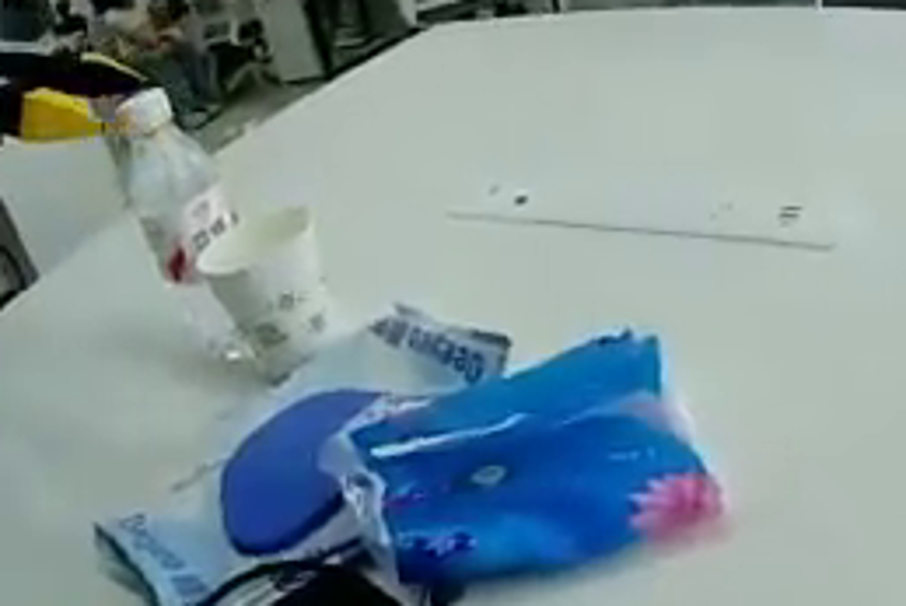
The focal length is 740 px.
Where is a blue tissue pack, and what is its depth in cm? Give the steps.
Location: (543, 467)
Endpoints: (356, 520), (682, 424)
Span in the image = sqrt((682 - 356)**2 + (520 - 424)**2) = 340 px
Actual span ~ 14.1 cm
Distance = focal length * actual span / span in the image = 740 * 14.1 / 340 = 30.7 cm
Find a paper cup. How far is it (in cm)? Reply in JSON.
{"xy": [264, 264], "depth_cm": 39.4}
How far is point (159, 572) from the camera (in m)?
0.307
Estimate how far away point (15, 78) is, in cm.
35.6
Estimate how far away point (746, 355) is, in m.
0.373
